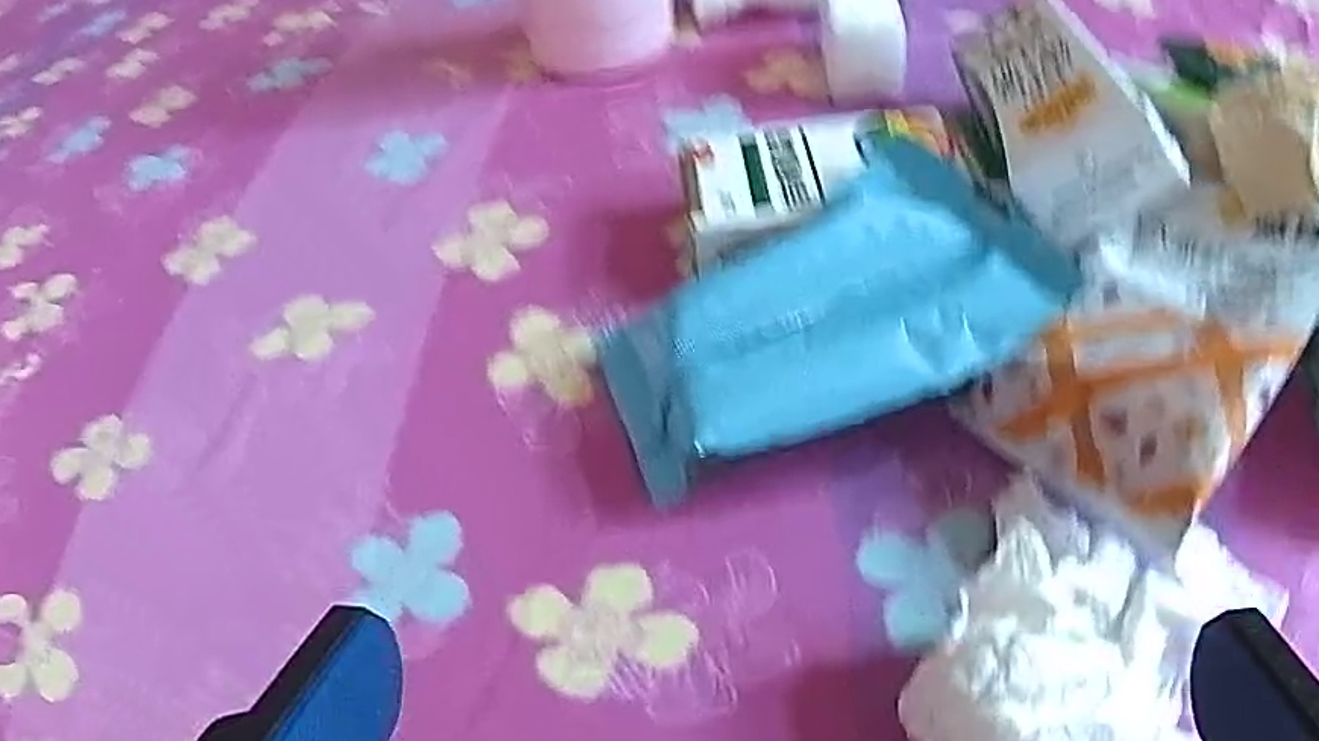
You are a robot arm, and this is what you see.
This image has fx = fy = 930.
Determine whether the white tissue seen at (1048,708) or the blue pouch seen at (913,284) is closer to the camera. The white tissue
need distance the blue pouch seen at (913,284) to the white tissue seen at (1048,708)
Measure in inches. 4.6 in
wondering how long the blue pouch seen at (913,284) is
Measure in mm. 121 mm
